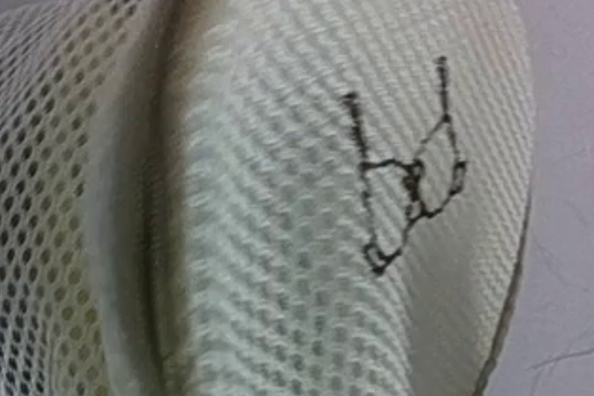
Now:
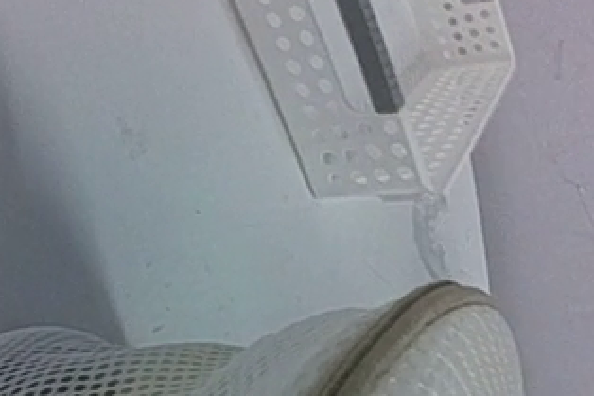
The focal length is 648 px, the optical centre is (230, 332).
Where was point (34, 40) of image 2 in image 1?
out of view
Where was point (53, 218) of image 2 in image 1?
out of view
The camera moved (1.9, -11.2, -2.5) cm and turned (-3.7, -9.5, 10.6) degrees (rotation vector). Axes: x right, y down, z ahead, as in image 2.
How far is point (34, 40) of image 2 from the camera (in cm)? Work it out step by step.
In image 1: out of view, so can't triangulate
Depth by eye ~ 23.9 cm
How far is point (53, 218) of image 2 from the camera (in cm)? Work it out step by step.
In image 1: out of view, so can't triangulate
Depth by eye ~ 25.0 cm
